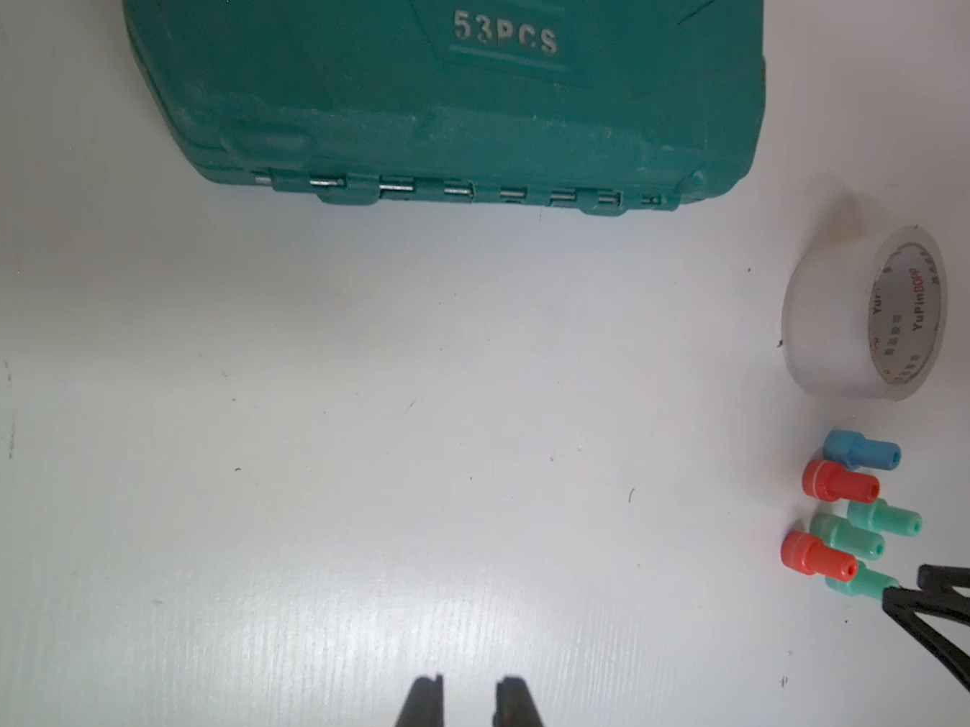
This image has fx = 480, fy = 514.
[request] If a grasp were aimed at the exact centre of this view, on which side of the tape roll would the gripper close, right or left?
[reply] left
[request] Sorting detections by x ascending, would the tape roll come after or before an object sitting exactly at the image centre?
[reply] after
